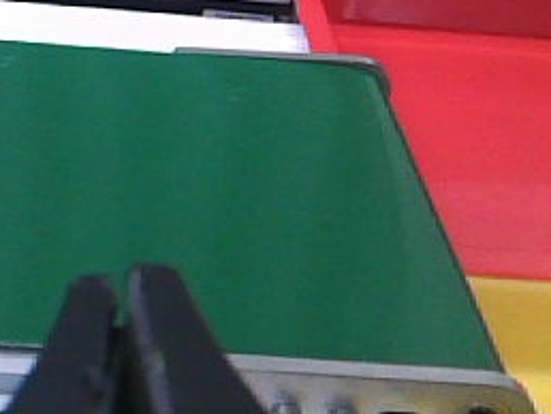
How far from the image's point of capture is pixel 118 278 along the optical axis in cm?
27.2

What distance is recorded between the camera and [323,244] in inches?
11.87

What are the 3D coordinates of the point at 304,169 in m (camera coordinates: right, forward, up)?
(0.009, 0.329, 0.012)

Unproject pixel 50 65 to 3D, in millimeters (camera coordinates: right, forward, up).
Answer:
(-77, 355, 48)

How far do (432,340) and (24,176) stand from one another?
12.1 cm

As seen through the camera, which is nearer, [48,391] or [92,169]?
[48,391]

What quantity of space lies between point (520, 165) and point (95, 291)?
39.0 cm

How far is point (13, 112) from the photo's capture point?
329 millimetres

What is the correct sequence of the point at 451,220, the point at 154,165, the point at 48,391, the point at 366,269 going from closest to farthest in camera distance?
the point at 48,391
the point at 366,269
the point at 154,165
the point at 451,220

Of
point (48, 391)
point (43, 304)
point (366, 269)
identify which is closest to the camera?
point (48, 391)

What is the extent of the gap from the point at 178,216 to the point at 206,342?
20.4 cm

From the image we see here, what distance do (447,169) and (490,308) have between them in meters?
0.11

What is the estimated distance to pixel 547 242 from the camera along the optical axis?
0.43 metres

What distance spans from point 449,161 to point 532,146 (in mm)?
45

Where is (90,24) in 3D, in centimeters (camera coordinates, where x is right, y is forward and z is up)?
(-9.4, 52.9, 9.3)

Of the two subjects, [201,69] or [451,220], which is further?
[451,220]

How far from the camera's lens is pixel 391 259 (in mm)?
301

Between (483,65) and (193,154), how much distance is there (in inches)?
10.38

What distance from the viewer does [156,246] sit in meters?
0.29

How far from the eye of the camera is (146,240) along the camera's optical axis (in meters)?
0.29

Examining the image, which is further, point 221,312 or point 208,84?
point 208,84

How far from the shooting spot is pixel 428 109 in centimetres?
50.5

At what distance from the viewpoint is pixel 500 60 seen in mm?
555
